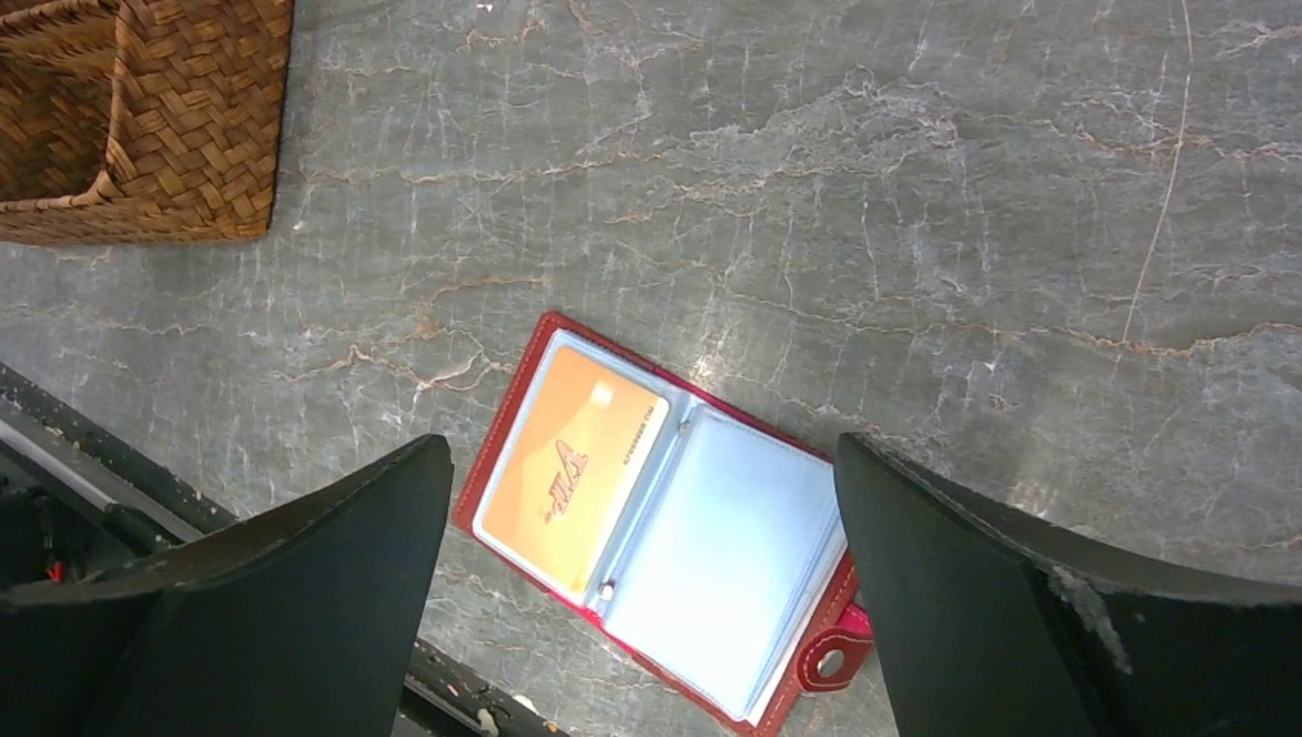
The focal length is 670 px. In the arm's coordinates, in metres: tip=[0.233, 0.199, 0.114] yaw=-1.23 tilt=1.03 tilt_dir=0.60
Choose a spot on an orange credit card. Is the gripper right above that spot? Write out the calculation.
Orange credit card: at (594, 418)
Going straight down, the gripper lands at: (752, 442)
Gap right in the picture ≈ -0.063 m
Gap up in the picture ≈ 0.008 m
Picture right, in the arm's axes = (cos(yaw), sin(yaw)) = (cos(-1.23), sin(-1.23)) = (0.334, -0.942)
Picture up, in the arm's axes = (-sin(yaw), cos(yaw)) = (0.942, 0.334)
Move = gap right × picture right + gap up × picture up = -0.063 × (0.334, -0.942) + 0.008 × (0.942, 0.334) = (-0.014, 0.062) m
Goal = tip + move = (0.233, 0.199) + (-0.014, 0.062) = (0.219, 0.261) m
Length of the move = √((-0.014)² + 0.062²) = 0.064 m
Lined up (within 0.02 m)? 0.064 ≥ 0.02, so no
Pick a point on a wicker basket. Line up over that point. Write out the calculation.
Wicker basket: at (142, 80)
Going straight down, the gripper lands at: (752, 442)
Gap right in the picture ≈ -0.257 m
Gap up in the picture ≈ 0.161 m
Picture right, in the arm's axes = (cos(yaw), sin(yaw)) = (cos(-1.23), sin(-1.23)) = (0.334, -0.942)
Picture up, in the arm's axes = (-sin(yaw), cos(yaw)) = (0.942, 0.334)
Move = gap right × picture right + gap up × picture up = -0.257 × (0.334, -0.942) + 0.161 × (0.942, 0.334) = (0.066, 0.296) m
Goal = tip + move = (0.233, 0.199) + (0.066, 0.296) = (0.299, 0.495) m
Length of the move = √(0.066² + 0.296²) = 0.303 m
Lined up before moving (within 0.02 m)? 0.303 ≥ 0.02, so no
